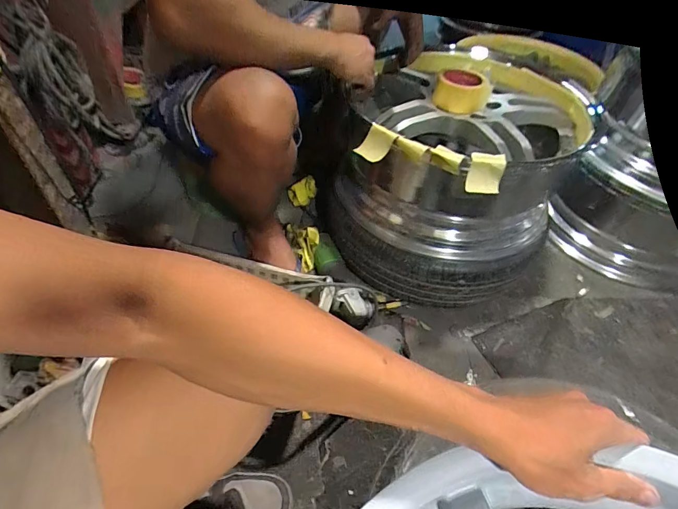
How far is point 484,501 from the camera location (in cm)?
28.1

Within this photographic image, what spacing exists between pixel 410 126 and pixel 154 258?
1.754ft

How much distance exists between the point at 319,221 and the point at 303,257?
0.375 ft

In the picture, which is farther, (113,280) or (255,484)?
(255,484)

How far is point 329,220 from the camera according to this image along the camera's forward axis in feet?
2.97

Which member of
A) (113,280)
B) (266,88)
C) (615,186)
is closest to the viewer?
(113,280)

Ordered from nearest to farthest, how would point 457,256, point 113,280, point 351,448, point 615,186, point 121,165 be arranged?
point 113,280, point 351,448, point 457,256, point 615,186, point 121,165

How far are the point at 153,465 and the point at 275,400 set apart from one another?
146 mm

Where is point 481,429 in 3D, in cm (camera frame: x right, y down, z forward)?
(9.2, 11.3, 23.8)

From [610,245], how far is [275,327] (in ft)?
3.43

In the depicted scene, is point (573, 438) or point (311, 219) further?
point (311, 219)

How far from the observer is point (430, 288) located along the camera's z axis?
2.497 ft

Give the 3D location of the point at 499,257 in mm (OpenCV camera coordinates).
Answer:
(315, 6, 724)

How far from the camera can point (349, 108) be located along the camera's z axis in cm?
84.1

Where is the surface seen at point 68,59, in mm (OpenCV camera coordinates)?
(-595, -430, 815)

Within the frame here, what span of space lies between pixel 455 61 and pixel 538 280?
55.1 cm

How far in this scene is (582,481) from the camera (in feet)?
0.82

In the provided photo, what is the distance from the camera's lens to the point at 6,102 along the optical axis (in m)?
0.39

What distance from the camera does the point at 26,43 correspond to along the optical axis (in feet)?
2.49

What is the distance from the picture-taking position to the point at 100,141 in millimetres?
1103

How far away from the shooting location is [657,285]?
3.014 feet

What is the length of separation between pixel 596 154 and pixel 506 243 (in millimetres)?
420
